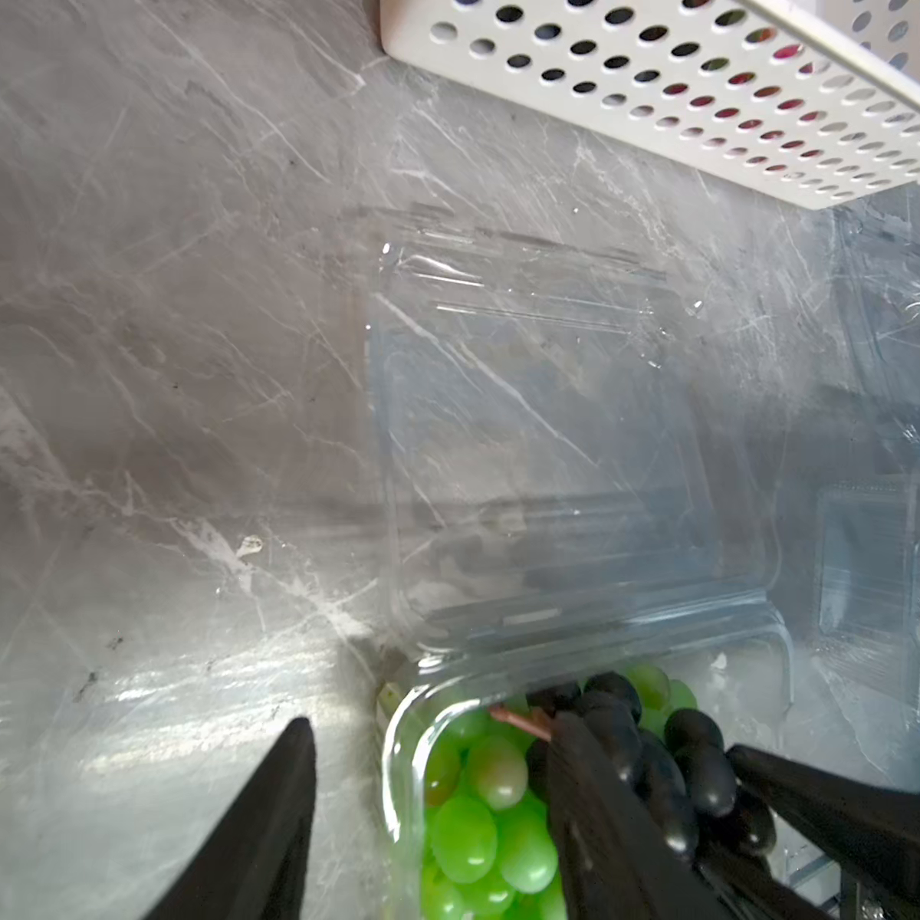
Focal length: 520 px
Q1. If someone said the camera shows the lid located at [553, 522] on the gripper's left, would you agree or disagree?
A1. disagree

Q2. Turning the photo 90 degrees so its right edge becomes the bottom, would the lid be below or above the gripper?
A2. below

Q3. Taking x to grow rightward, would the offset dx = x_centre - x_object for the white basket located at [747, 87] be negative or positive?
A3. negative

